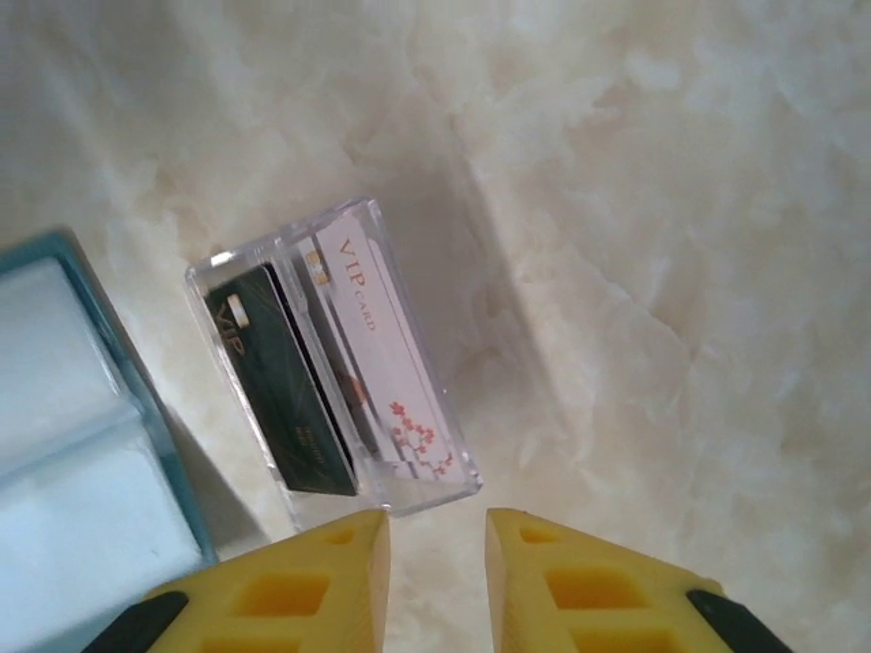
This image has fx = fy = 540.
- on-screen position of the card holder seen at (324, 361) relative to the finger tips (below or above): above
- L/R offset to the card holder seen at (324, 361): 3.7 cm to the left
